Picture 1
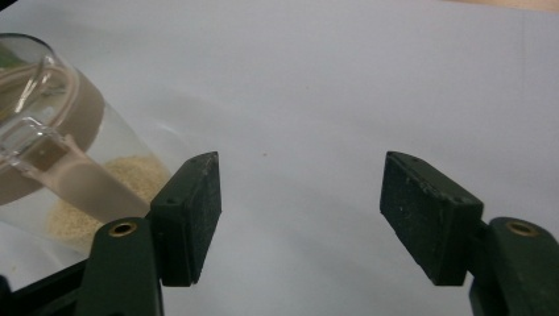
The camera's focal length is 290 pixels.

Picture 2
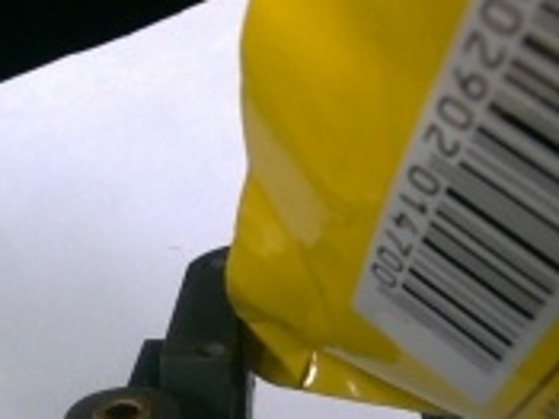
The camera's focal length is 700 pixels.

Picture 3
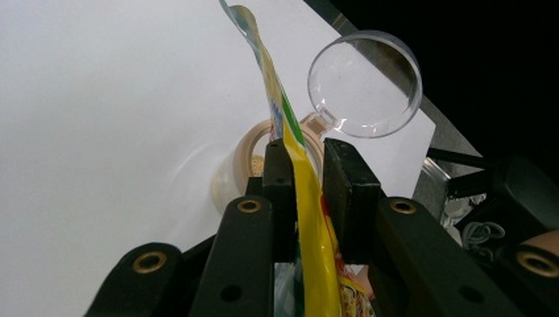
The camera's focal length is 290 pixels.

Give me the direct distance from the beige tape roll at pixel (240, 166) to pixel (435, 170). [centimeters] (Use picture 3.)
157.5 cm.
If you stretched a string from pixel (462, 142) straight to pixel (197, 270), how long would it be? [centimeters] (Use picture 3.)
177.4 cm.
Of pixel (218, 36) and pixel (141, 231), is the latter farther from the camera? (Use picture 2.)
Nope.
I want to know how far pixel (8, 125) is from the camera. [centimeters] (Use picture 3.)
22.8 cm.
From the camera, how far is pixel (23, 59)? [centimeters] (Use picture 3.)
24.7 cm.
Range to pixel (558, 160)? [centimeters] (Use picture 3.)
115.4 cm.
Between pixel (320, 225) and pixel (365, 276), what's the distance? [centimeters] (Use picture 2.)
0.7 cm.
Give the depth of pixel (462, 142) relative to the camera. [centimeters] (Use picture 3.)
152.5 cm.
